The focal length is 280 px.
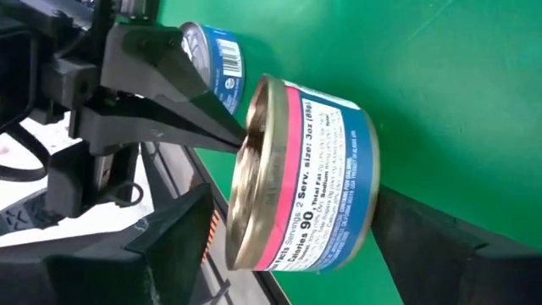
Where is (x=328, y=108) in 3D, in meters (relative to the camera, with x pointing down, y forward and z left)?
(-0.016, 0.104, -0.022)

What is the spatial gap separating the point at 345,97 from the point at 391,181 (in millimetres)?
52

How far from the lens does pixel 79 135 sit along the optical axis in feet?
0.499

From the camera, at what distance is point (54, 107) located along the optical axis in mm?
143

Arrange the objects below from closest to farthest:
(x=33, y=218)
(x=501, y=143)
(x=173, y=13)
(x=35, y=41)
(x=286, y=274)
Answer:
(x=501, y=143)
(x=35, y=41)
(x=286, y=274)
(x=173, y=13)
(x=33, y=218)

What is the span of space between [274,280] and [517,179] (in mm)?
166

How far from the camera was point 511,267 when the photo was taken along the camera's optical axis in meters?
0.050

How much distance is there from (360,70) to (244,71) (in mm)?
101

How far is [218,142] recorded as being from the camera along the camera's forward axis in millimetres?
154

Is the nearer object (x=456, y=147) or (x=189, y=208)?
(x=189, y=208)

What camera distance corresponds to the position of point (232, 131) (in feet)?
0.507

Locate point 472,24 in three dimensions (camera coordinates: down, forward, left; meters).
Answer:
(-0.049, 0.107, -0.080)

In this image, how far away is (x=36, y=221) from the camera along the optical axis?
44.2 centimetres

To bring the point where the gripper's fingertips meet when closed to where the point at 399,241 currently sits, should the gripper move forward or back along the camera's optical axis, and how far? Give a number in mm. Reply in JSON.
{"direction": "back", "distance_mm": 25}

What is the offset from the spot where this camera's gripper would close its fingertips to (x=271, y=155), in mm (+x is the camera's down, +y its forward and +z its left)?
(-17, -20, 10)

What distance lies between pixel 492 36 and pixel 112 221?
2447 mm

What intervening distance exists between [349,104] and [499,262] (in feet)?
0.249

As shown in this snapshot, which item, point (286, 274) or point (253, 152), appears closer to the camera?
point (253, 152)

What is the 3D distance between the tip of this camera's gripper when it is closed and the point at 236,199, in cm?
3.6

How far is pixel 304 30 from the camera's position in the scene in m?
0.175

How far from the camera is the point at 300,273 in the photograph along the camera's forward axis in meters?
0.187

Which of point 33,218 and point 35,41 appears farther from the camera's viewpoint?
point 33,218

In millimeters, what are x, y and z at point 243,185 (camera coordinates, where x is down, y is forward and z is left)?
(17, 136, 13)

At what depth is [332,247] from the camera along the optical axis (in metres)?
0.101

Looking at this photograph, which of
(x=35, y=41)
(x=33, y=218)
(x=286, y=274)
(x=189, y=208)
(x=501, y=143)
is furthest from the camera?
(x=33, y=218)

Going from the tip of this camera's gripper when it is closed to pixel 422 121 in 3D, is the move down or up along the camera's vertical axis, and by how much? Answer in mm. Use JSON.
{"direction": "up", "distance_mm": 31}

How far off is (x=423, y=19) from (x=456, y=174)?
0.225 ft
